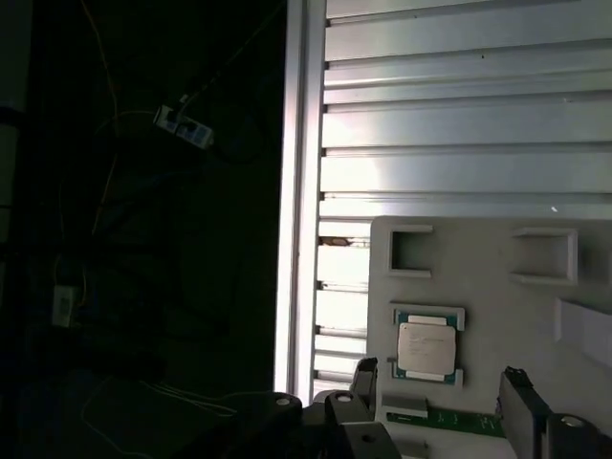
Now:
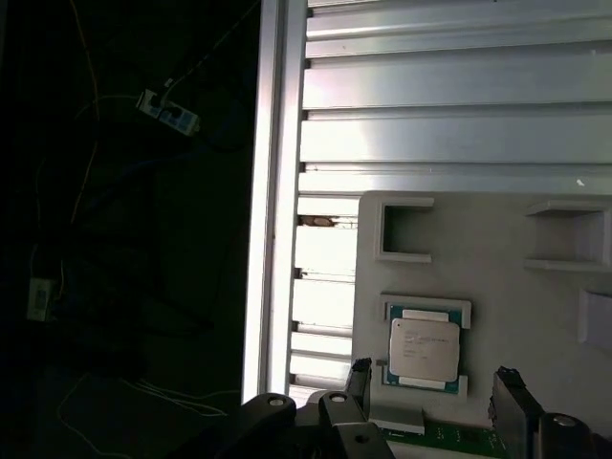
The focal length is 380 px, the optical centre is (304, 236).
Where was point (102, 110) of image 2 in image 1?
[121, 125]
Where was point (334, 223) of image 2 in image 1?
[349, 242]
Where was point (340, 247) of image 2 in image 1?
[355, 262]
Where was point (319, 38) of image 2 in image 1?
[335, 87]
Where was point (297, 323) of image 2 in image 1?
[320, 327]
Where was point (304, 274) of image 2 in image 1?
[325, 286]
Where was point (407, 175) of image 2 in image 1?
[412, 203]
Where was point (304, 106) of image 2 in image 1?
[323, 144]
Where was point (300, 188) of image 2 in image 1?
[321, 214]
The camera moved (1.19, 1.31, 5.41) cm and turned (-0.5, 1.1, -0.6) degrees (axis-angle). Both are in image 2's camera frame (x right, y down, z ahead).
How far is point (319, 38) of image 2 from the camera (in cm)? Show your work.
In image 1: (335, 87)
Lens distortion: small
With the camera's turn undone = (335, 87) rotated by (0.5, -1.1, 0.6) degrees = (329, 84)
Shift in y = 84 - 38 = 46 px
Pixels from centre = 84 - 236 = -152 px
Depth = (focal length · move down - pixels from centre · move ahead) / shift = (380 · 1.31 - (-152) · 5.41) / 46 = (497.8 - (-822.32)) / 46 = 1320.12 / 46 = 28.7 cm
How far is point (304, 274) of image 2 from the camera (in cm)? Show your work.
In image 1: (325, 286)
Lens distortion: small
With the camera's turn undone = (325, 286) rotated by (0.5, -1.1, 0.6) degrees = (317, 283)
Shift in x = 317 - 304 = 13 px
Pixels from centre = 317 - 304 = 13 px
Depth = (focal length · move right - pixels from centre · move ahead) / shift = (380 · 1.19 - 13 · 5.41) / 13 = (452.2 - 70.33) / 13 = 381.87 / 13 = 29.4 cm
